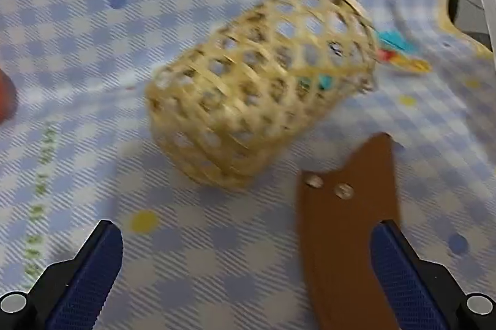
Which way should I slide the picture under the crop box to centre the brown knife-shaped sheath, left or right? Left.
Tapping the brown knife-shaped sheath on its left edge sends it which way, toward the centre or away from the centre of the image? Away from the centre.
